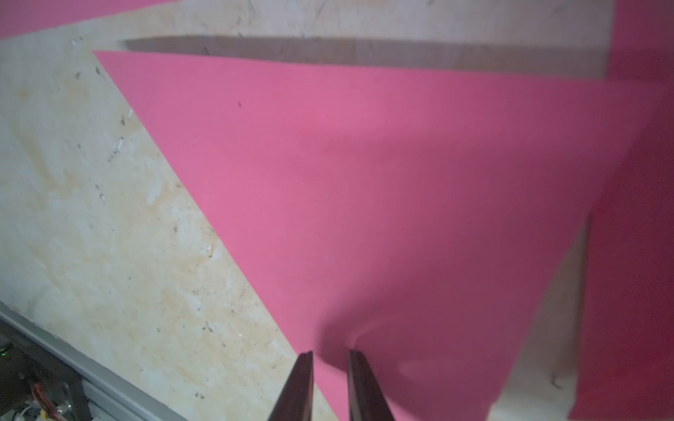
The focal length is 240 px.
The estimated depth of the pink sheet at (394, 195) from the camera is 3 inches.
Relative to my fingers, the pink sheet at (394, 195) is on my right.
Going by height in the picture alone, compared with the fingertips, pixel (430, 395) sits lower.
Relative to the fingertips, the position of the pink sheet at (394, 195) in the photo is higher.
